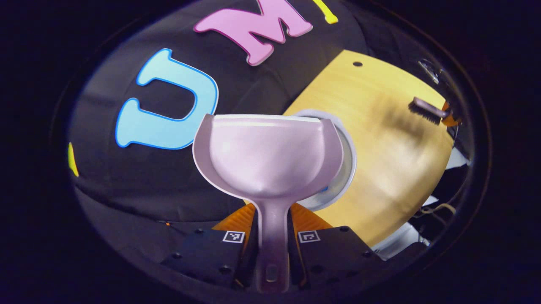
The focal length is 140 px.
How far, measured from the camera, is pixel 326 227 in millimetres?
82

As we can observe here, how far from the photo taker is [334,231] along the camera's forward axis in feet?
0.228

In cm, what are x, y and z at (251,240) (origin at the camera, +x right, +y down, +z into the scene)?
(-1.3, 7.1, 7.9)

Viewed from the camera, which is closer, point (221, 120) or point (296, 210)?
point (296, 210)

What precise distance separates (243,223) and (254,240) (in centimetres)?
1.8

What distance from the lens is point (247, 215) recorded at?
106 mm

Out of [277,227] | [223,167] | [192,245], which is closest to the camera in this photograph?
[192,245]

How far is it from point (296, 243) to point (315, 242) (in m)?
0.012

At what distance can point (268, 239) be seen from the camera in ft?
0.302

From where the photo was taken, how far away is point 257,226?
0.100 metres

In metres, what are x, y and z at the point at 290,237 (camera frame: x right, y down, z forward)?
(0.015, 0.069, 0.081)

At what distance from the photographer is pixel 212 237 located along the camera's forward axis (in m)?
0.065

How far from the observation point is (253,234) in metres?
0.086

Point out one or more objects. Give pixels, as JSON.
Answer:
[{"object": "bin", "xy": [344, 169]}]

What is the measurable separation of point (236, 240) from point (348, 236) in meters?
0.071

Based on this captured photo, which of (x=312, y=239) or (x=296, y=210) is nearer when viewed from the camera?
(x=312, y=239)

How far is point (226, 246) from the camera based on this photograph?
0.058m

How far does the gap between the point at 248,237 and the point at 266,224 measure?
0.029m
